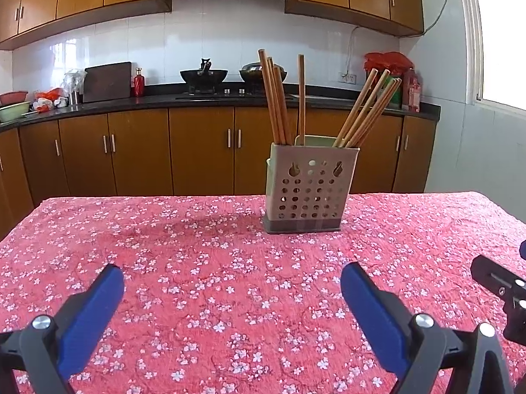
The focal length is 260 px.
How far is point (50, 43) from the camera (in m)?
1.62
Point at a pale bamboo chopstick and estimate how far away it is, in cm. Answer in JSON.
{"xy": [359, 122], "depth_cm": 33.3}
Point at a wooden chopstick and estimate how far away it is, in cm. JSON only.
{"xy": [388, 93], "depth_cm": 28.5}
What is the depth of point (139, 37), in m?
1.71
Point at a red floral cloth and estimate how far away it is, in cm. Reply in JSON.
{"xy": [233, 353], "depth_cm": 21.0}
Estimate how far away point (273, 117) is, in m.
0.31
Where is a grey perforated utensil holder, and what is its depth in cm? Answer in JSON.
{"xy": [307, 180], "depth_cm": 37.3}
